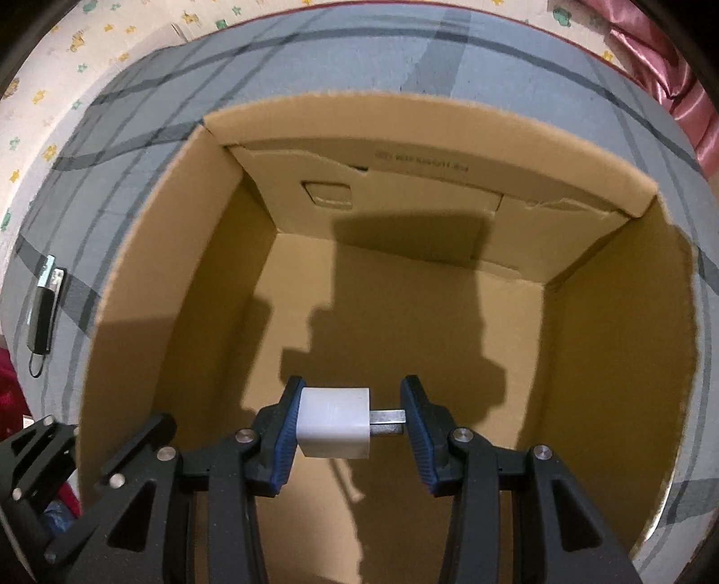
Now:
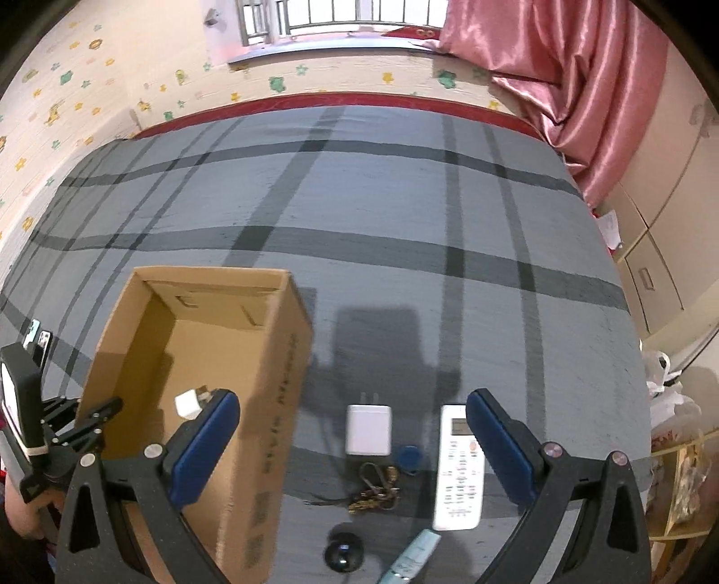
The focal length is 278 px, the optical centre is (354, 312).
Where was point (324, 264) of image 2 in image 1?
hidden
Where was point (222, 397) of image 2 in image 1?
on the gripper
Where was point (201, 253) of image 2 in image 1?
hidden
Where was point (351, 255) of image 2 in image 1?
hidden
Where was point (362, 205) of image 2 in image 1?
[551, 116]
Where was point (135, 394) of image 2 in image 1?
[198, 389]
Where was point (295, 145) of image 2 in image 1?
[425, 32]
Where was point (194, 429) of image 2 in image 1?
on the gripper
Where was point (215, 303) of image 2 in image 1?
[413, 204]
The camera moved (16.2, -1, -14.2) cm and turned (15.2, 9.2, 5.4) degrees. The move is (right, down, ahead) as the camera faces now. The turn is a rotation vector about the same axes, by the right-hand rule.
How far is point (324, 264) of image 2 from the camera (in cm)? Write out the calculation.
In image 1: hidden, so can't triangulate
Estimated depth ~ 37.4 cm
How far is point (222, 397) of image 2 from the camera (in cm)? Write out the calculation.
In image 1: it moves with the camera, so can't triangulate
Estimated depth ~ 9.7 cm
